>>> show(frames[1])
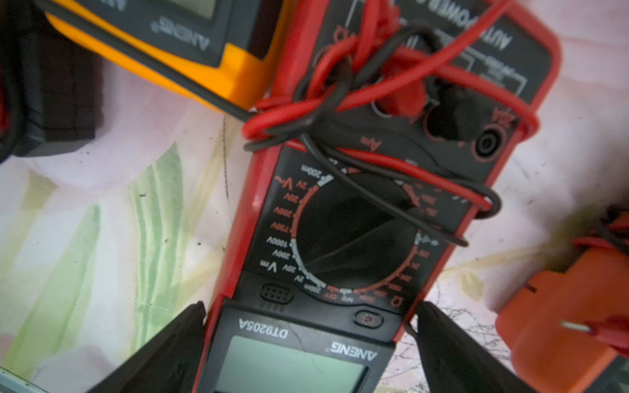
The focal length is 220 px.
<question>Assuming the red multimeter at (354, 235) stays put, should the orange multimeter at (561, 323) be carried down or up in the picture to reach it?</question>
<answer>up</answer>
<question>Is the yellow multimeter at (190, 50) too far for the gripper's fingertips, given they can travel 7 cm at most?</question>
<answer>yes</answer>
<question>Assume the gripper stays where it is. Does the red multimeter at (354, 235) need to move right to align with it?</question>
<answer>no</answer>
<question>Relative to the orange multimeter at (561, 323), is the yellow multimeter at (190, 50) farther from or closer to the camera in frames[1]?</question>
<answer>closer</answer>
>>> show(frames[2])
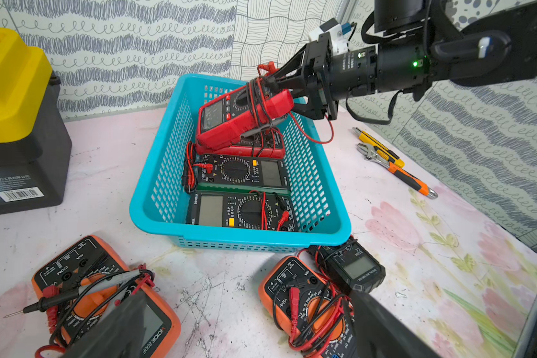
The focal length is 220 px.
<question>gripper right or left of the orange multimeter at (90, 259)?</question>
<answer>right</answer>
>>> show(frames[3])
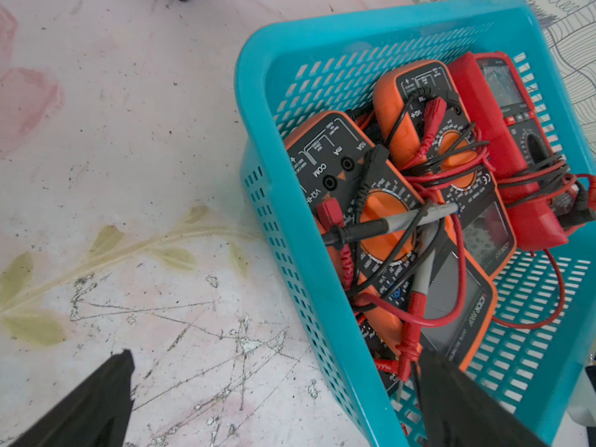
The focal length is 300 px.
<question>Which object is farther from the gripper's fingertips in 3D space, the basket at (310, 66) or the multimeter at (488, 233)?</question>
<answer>the multimeter</answer>
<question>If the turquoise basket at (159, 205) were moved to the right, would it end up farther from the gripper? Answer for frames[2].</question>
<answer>no</answer>
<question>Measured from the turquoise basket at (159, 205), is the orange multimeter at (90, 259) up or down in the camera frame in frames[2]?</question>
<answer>down</answer>
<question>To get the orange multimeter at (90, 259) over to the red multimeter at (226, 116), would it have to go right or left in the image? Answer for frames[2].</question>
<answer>right</answer>
